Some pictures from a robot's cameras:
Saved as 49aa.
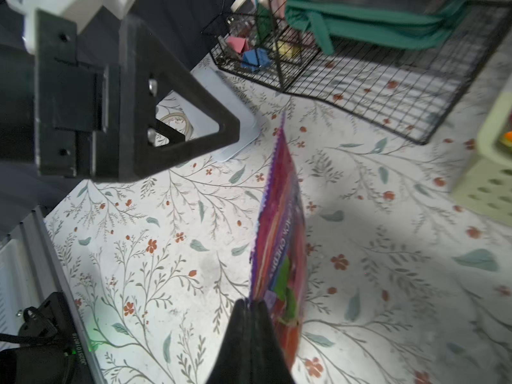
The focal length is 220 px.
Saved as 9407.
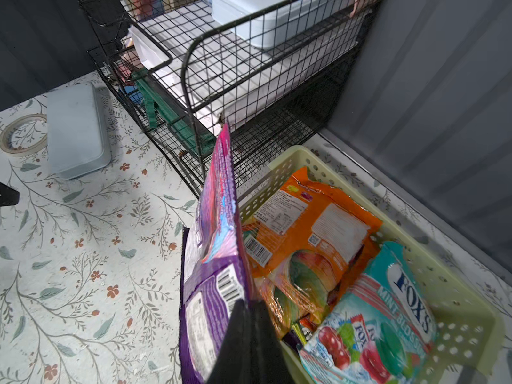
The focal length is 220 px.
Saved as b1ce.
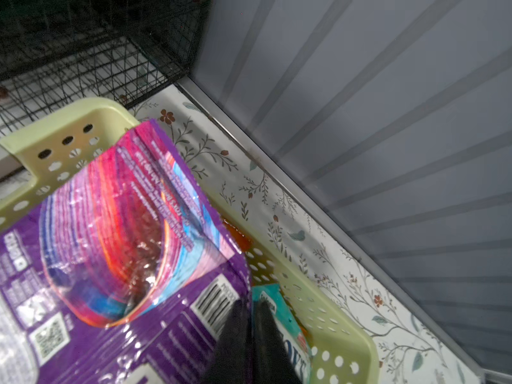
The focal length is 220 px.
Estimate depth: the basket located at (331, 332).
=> about 0.222 m
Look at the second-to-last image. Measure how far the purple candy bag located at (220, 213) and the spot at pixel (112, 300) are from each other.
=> about 0.278 m
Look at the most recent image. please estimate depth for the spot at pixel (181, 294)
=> about 0.095 m
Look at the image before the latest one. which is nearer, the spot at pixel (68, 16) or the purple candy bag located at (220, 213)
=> the purple candy bag located at (220, 213)
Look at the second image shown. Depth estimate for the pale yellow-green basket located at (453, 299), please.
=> about 0.277 m
